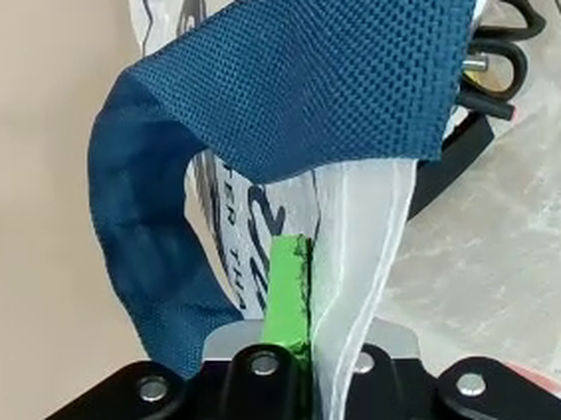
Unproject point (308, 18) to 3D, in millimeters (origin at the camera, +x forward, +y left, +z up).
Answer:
(109, -4, 30)

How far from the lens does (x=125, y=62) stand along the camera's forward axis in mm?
384

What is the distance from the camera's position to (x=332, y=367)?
0.379 feet

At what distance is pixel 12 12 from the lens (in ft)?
1.21

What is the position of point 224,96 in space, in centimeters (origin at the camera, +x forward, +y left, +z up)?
(12.8, 1.0, 2.0)

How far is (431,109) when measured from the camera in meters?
0.10

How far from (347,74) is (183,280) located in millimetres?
99

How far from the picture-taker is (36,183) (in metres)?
0.38

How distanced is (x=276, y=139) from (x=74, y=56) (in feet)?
0.94

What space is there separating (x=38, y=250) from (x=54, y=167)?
0.153 ft

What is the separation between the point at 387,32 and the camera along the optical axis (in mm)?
101

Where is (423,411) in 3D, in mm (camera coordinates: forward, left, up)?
(110, -22, -32)

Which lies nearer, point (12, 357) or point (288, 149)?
point (288, 149)

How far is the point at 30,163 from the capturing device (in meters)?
0.38

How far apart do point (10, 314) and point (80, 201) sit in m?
0.08

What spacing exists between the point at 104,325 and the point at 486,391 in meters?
0.32

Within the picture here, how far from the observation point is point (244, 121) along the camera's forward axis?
0.13 metres

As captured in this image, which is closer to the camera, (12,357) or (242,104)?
(242,104)

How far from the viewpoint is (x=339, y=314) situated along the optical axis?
0.12 metres

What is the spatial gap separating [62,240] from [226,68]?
0.29 meters
